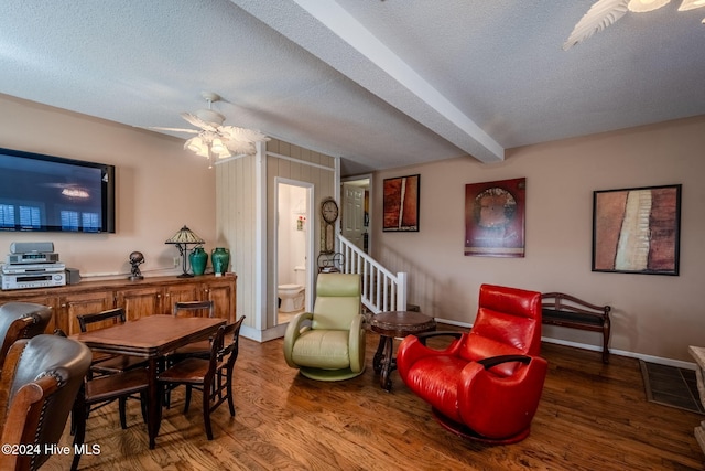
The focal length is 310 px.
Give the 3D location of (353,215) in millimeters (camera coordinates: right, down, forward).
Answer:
(12, -419, 6508)

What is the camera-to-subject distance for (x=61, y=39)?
2.14 meters

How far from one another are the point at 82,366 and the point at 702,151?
5.45 metres

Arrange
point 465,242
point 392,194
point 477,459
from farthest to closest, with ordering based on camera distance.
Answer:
point 392,194, point 465,242, point 477,459

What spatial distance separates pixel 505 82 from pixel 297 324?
116 inches

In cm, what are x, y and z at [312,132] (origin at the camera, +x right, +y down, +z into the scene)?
(-52, -134, 402)

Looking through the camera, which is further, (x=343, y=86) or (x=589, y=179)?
(x=589, y=179)

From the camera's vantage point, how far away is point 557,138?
163 inches

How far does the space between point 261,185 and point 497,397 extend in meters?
3.45

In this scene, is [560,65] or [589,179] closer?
[560,65]

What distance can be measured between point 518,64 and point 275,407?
11.0 ft

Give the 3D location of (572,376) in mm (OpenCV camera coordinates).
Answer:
(2279, 1463, 3197)

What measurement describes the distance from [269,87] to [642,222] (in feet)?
14.5

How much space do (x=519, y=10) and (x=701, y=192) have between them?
3.32m

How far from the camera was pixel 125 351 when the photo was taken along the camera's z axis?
201cm

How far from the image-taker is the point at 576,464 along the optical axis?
1.92 meters

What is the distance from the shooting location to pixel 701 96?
9.62 ft

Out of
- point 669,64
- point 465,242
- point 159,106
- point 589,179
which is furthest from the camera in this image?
point 465,242

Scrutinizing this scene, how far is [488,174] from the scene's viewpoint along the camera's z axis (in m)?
4.79

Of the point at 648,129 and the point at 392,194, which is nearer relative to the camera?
the point at 648,129

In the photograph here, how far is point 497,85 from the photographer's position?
2723 millimetres

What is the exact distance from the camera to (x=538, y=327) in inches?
95.0

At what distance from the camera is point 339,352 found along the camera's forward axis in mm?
2908
